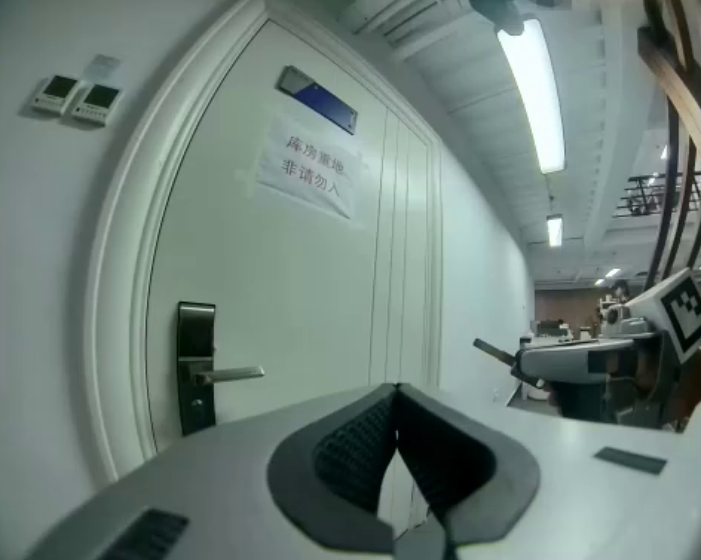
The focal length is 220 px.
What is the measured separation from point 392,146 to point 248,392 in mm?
979

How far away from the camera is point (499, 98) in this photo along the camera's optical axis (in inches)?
41.69

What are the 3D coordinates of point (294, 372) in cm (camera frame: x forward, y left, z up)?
(54.7, 14.4, -23.1)

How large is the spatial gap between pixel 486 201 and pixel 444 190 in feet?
2.985

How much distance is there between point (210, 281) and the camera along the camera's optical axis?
0.439m

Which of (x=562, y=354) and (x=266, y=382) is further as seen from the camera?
(x=266, y=382)

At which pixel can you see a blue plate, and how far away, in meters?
(317, 100), 0.605 meters

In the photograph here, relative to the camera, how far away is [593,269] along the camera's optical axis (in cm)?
309.0

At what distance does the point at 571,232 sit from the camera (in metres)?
2.610

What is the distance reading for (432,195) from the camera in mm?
1020

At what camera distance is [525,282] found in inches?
116.68

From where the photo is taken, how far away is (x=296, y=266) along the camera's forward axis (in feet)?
1.863

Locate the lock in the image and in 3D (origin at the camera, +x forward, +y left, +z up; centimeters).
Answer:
(196,367), at (39.7, 30.7, -17.0)

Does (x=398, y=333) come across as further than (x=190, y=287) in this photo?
Yes

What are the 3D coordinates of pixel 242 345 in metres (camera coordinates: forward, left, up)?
(0.474, 0.239, -0.142)

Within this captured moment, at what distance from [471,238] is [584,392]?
1468mm

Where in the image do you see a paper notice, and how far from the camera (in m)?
(311, 173), 0.599 m

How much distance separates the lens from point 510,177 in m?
1.871

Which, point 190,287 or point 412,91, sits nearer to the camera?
point 190,287

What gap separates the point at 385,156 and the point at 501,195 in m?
2.185
